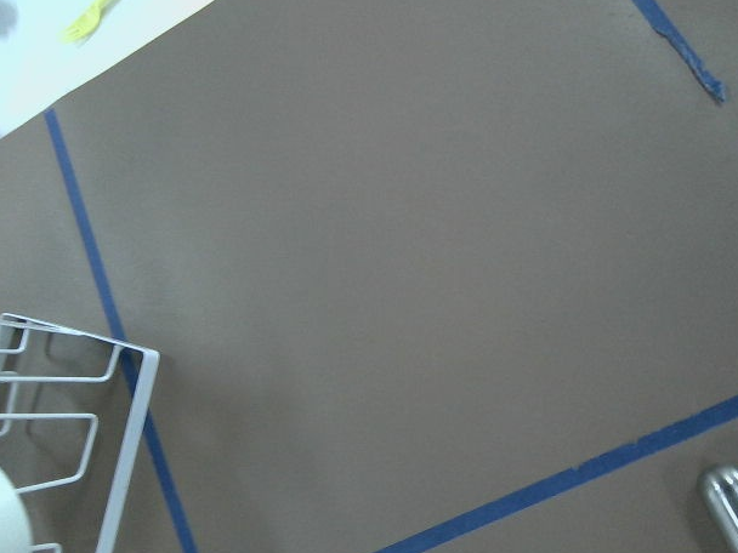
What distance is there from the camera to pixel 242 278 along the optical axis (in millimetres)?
371

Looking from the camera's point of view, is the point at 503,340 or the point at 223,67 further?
the point at 223,67

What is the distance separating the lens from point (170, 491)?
35.7cm

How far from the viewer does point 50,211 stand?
426mm

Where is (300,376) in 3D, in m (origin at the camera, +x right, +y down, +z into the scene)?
(-0.042, 0.062, 0.348)

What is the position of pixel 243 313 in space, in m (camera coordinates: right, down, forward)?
(-0.082, 0.024, 0.366)

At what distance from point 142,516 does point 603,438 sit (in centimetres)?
28.4

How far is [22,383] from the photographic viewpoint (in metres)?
0.40

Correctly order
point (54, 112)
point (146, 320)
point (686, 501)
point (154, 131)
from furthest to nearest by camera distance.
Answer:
point (54, 112), point (154, 131), point (146, 320), point (686, 501)

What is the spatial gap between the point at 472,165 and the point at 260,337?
0.17 m

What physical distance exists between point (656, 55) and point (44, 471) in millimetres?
472

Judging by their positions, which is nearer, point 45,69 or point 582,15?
point 582,15

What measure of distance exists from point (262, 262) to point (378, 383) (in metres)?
0.11

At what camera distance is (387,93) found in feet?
1.21

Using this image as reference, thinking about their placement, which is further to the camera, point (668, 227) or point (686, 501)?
point (668, 227)

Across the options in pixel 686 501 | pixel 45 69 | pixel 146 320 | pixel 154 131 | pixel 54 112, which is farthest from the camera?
pixel 45 69

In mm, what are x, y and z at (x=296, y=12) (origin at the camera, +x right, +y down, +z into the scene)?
(-51, -186, 399)

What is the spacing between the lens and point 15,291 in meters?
0.42

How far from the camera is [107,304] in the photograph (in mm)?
397

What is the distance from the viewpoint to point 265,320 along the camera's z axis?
36.2 cm

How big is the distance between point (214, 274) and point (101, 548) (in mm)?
191

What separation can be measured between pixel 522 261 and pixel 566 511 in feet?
0.45

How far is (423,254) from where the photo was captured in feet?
1.12
